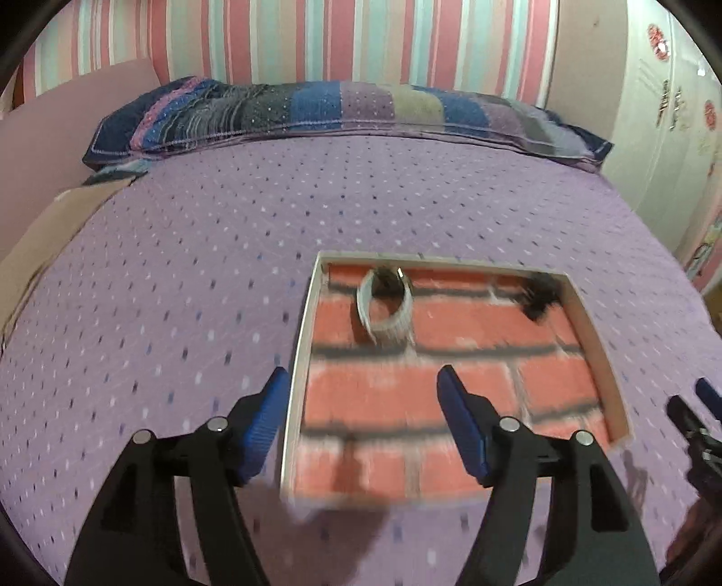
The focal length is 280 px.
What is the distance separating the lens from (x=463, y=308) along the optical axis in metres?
0.30

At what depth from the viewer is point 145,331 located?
260mm

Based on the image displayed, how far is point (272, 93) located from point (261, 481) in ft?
3.64

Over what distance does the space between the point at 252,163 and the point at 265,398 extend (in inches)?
26.13

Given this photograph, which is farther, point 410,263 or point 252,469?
point 410,263

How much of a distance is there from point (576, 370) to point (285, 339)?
326mm

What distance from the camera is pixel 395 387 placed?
0.771 feet

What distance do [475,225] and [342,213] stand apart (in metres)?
0.21

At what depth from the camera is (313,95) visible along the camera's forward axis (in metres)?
0.72

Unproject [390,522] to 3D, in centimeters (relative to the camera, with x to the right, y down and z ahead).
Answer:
(2.1, 16.9, 15.5)

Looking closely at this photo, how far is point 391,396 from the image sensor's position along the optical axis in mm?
229

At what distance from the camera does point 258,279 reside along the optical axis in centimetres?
32.1

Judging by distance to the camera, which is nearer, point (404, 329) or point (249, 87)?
point (404, 329)

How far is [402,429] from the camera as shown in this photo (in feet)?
0.68

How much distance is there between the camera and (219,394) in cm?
22.1

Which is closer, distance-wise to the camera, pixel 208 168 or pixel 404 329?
pixel 404 329

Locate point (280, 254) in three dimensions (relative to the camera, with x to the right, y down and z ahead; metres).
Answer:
(-0.106, -0.055, 0.353)

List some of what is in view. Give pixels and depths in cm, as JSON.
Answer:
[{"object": "white-strapped watch", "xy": [386, 306], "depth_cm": 29.4}]
